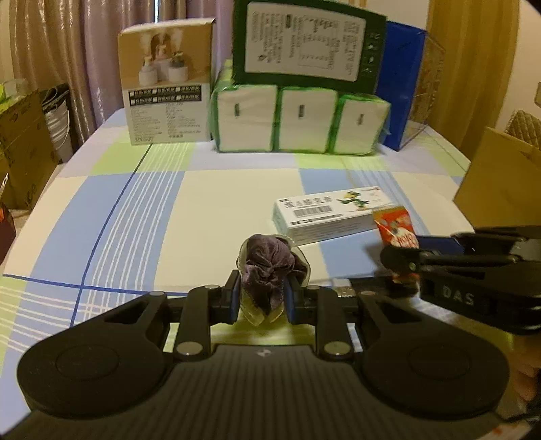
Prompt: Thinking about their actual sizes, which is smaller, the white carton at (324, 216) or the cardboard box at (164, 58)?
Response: The white carton

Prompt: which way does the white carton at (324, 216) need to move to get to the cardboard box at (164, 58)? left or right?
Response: Left

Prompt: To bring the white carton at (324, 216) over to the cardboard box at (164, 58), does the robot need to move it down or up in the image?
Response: Up

